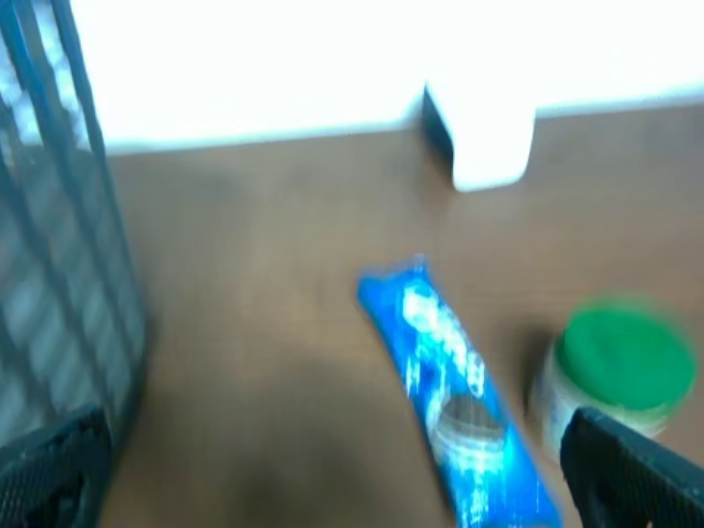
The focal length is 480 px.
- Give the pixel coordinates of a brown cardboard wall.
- I can't see the brown cardboard wall here.
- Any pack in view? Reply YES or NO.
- YES
